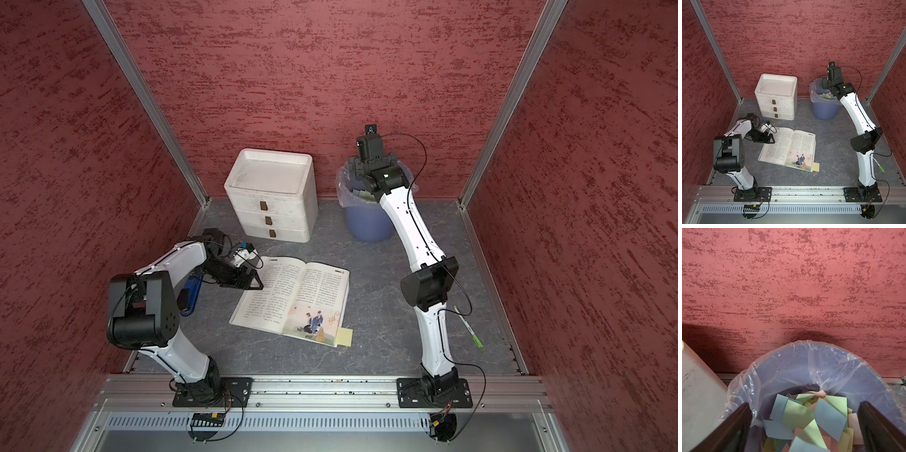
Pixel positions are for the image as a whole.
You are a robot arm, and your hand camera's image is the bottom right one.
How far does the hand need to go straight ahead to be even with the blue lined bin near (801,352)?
Around 14.8 centimetres

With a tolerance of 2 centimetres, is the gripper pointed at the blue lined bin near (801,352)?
No

